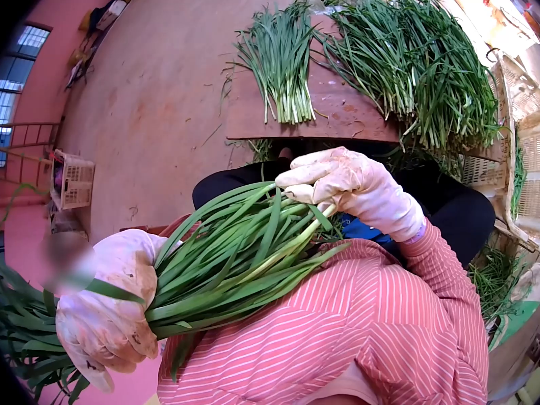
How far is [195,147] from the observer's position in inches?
38.42

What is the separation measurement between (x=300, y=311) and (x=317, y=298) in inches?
1.04

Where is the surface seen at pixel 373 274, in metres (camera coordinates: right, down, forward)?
(0.123, 0.087, 0.215)

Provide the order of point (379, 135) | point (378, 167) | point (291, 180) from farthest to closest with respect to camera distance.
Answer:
point (379, 135) > point (291, 180) > point (378, 167)

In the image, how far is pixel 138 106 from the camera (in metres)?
1.173

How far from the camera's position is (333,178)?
0.662 ft

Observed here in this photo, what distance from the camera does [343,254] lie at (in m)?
0.339

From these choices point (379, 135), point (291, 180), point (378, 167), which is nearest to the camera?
point (378, 167)

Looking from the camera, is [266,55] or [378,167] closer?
[378,167]

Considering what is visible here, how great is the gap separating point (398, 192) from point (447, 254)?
132 millimetres

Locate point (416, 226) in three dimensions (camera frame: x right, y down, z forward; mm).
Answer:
(170, 28, 198)

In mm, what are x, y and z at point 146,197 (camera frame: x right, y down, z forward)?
(-769, -33, 1123)

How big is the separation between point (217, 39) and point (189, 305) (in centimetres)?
137.1

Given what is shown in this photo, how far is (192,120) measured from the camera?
38.97 inches

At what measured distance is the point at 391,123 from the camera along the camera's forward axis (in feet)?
1.261

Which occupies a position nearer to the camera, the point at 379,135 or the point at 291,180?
the point at 291,180

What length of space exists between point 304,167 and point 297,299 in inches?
5.79

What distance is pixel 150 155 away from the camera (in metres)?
1.095

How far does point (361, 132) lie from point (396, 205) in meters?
0.276

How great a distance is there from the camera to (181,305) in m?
0.123

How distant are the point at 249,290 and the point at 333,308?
8.9cm

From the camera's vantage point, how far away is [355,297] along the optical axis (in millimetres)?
189
